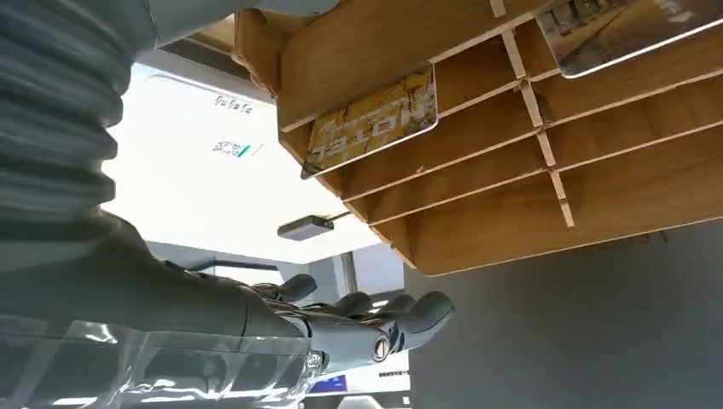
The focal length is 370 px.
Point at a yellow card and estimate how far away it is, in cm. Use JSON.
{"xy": [374, 128], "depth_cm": 13.2}
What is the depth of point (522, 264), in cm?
30.1
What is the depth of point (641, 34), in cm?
9.7
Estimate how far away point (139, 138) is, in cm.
25.0
